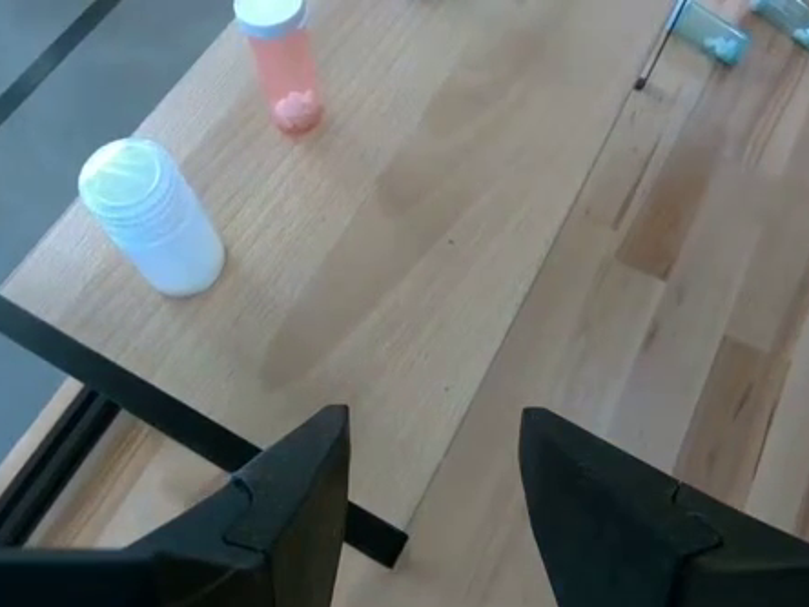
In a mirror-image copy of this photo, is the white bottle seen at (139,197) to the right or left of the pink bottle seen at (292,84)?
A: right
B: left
A

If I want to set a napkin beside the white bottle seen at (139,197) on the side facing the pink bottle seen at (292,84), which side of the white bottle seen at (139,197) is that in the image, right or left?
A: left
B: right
B

